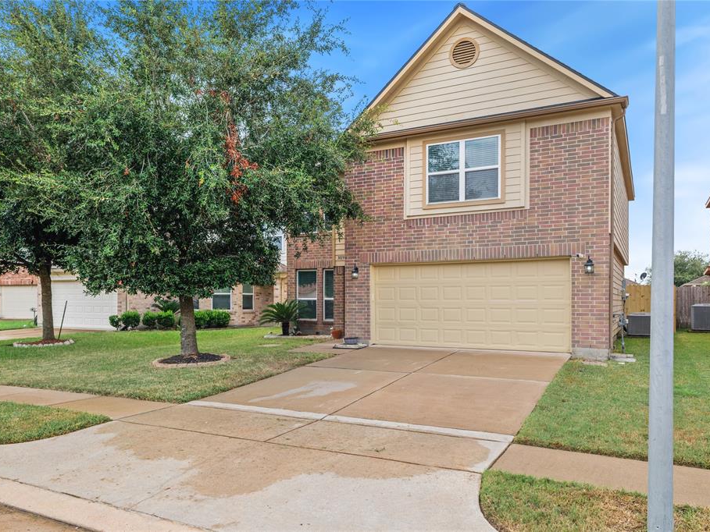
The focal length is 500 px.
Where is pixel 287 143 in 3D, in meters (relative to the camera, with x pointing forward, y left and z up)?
(9.03, 1.22, 2.21)

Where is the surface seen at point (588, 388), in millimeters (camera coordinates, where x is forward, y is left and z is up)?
(7412, -3386, -1776)

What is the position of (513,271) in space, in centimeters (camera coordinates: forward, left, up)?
(1113, -347, -11)

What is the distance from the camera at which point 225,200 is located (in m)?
8.64

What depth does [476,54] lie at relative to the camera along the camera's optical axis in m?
11.6

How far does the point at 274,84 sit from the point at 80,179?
13.1 feet

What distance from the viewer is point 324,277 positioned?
16.3 meters

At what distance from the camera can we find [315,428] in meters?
5.56

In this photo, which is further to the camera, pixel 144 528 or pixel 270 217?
pixel 270 217

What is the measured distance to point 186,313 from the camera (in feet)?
34.8

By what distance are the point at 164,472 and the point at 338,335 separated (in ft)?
33.7

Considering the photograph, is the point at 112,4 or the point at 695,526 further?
the point at 112,4

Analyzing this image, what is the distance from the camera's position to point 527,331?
10945 millimetres

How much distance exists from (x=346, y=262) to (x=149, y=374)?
5.57 meters

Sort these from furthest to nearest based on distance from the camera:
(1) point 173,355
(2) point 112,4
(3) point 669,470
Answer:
(1) point 173,355 > (2) point 112,4 > (3) point 669,470

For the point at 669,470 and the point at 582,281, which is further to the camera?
the point at 582,281

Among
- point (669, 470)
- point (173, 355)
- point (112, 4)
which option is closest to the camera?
point (669, 470)

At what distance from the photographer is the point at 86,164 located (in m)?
8.70

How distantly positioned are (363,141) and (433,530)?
8.95 metres

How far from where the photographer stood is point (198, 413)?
20.5ft

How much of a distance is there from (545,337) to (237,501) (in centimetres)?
862

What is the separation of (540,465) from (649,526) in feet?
4.82

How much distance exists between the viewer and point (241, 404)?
675 cm
